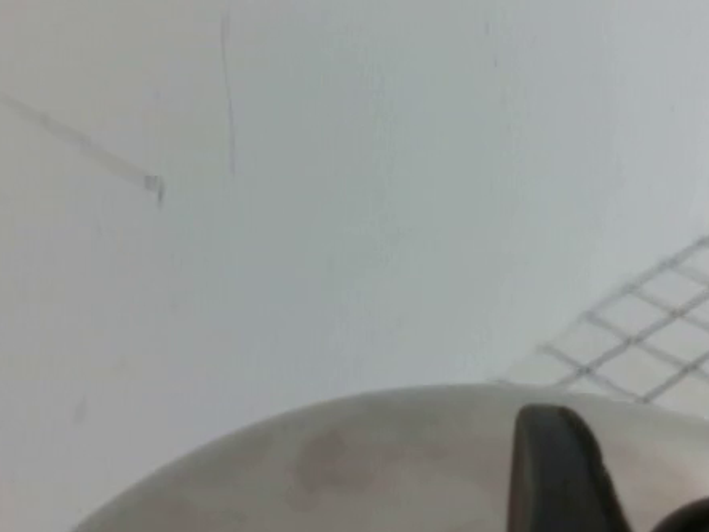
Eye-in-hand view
* **camera-to-spot at (35, 106) distance (cm):** 33.0
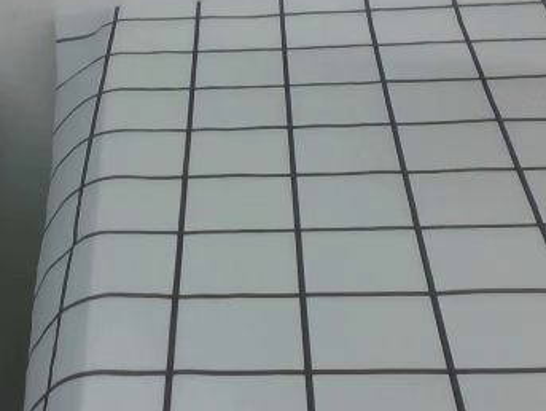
* **camera-to-spot at (414, 5) distance (cm):** 55.5
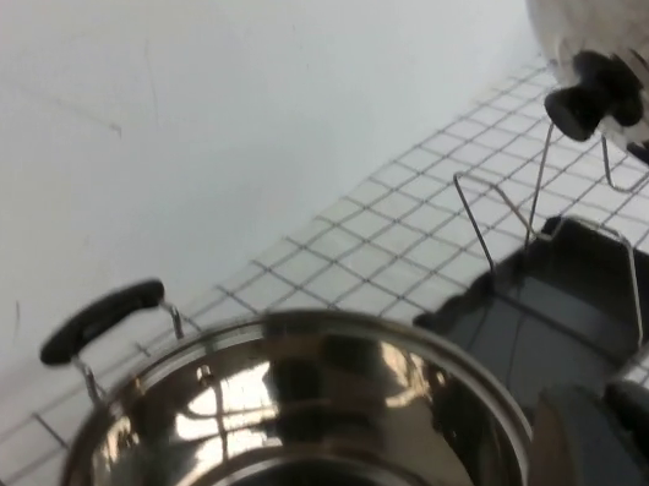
* **camera-to-spot at (541, 416) distance (cm):** 10.7
